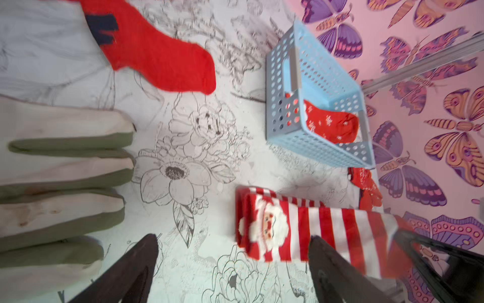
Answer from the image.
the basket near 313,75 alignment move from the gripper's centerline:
19 centimeters right, 5 centimeters up.
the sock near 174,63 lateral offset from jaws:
8 centimeters left.
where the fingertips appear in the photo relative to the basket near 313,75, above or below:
Below.
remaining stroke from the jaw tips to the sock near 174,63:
19 centimeters.
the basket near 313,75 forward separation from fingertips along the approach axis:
38 centimeters.
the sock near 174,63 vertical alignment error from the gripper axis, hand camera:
8 centimeters up.
